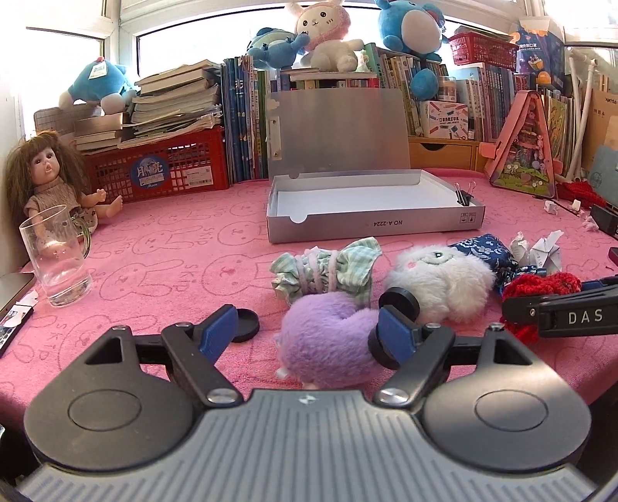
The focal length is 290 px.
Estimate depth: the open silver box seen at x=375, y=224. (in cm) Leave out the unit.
34.7
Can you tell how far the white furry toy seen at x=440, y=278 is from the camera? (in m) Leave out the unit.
0.210
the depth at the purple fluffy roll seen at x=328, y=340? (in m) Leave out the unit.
0.162
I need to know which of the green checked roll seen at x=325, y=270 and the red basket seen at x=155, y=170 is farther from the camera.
red basket
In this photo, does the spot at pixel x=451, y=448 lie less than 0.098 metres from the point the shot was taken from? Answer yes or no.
Yes
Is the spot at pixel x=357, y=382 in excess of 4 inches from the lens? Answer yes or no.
Yes
